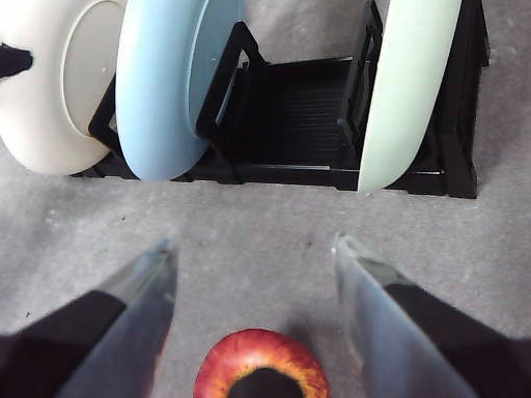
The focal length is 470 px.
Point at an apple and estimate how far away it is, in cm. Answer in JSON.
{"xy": [253, 368], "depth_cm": 24.3}
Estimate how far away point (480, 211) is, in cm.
28.9
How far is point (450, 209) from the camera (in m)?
0.298
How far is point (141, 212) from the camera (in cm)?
42.7
